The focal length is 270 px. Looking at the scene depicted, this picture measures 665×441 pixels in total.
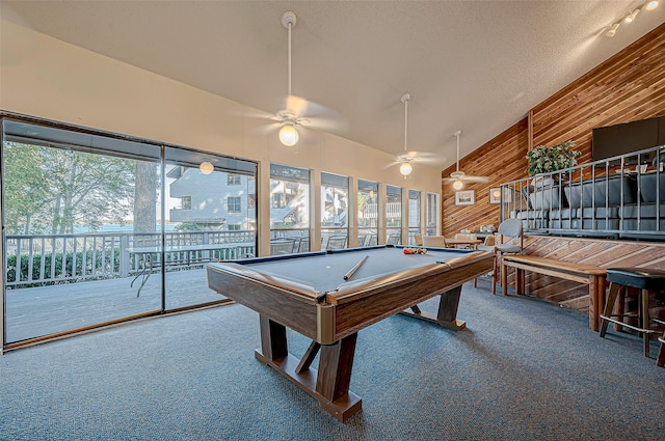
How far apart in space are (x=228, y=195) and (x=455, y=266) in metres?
3.88

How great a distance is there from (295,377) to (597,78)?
8.20m

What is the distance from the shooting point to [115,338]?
8.96ft

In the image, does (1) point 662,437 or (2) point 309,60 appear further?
(2) point 309,60

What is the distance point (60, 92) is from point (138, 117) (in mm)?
643

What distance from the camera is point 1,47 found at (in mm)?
2381

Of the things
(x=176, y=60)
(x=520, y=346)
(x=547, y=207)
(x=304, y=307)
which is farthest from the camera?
(x=547, y=207)

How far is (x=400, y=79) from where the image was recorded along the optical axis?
4254 mm

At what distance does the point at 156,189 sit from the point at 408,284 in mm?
3682

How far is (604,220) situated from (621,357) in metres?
1.76

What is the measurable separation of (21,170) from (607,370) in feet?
19.9

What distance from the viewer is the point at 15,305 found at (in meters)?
3.44

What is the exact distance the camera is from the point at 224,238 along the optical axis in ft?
17.1

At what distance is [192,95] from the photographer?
3.58 metres

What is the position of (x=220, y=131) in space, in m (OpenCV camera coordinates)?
(-1.58, -1.27, 3.84)

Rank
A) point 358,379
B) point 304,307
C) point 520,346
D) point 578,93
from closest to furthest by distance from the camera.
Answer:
point 304,307
point 358,379
point 520,346
point 578,93

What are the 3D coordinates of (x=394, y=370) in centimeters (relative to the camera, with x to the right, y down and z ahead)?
(49, 120, 215)

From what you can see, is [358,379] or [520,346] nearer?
[358,379]

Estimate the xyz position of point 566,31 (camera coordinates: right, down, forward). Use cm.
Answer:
(380, -307, 440)

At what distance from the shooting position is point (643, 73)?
5.25 meters

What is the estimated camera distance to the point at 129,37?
110 inches

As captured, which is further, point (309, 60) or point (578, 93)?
point (578, 93)

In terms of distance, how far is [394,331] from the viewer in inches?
114
